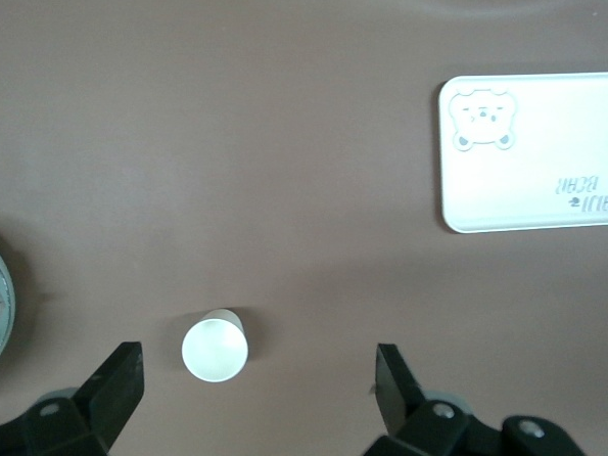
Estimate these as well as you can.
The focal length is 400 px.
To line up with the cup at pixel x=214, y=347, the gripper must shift left.
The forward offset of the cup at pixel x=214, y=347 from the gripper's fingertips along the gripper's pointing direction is 11.8 inches.
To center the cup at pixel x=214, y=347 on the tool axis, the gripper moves 2.9 inches to the left and 4.8 inches down.
